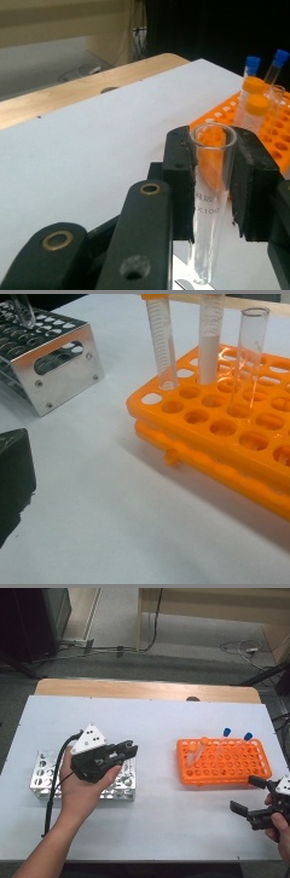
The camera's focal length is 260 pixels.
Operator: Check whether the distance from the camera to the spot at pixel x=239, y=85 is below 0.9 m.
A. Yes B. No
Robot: A
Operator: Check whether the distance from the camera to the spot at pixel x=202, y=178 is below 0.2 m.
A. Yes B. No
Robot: A
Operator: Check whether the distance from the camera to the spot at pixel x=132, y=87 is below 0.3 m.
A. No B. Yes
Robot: A
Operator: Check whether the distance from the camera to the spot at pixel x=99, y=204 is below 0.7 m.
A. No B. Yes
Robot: B
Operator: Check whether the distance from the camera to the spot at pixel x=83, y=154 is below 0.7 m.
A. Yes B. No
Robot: A
